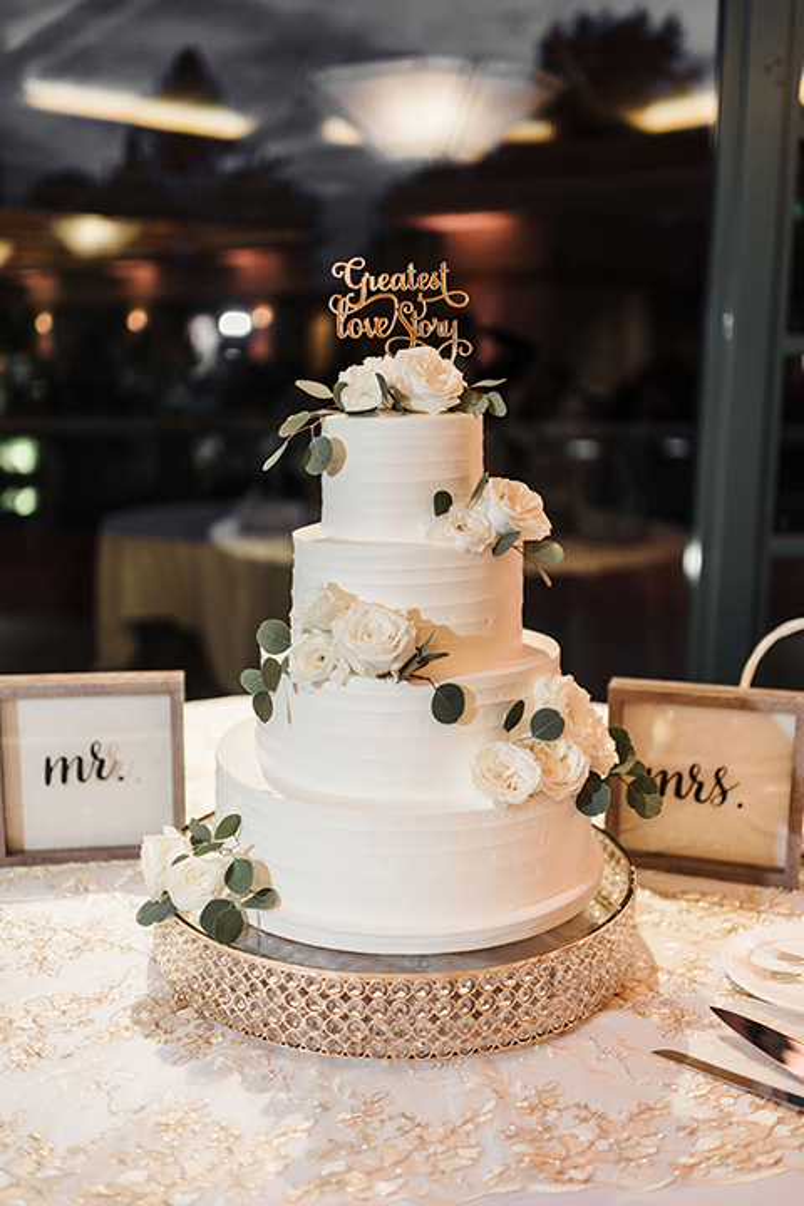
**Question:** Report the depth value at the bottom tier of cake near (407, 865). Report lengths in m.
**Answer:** About 1.47 m

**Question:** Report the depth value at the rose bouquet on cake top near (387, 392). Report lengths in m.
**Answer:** About 1.57 m

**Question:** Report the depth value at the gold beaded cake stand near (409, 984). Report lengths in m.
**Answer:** About 1.42 m

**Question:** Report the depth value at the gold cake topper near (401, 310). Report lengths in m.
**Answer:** About 1.66 m

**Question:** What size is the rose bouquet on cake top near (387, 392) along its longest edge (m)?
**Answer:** About 0.22 m

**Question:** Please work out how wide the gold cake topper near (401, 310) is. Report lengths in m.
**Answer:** About 0.13 m

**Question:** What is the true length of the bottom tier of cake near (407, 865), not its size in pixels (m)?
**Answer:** About 0.35 m

